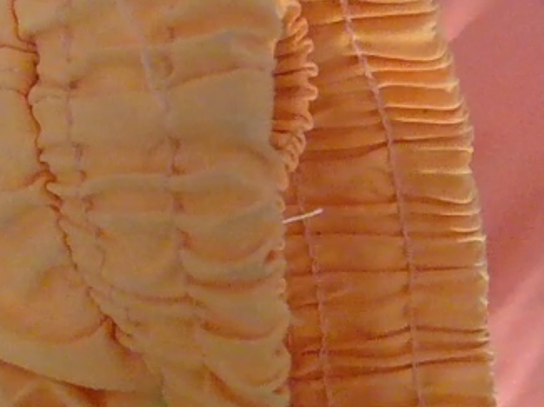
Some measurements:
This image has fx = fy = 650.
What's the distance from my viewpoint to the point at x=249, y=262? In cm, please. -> 6.6
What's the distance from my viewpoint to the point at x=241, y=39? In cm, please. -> 6.5
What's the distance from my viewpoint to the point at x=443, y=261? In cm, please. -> 12.0
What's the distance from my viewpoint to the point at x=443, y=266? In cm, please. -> 12.0
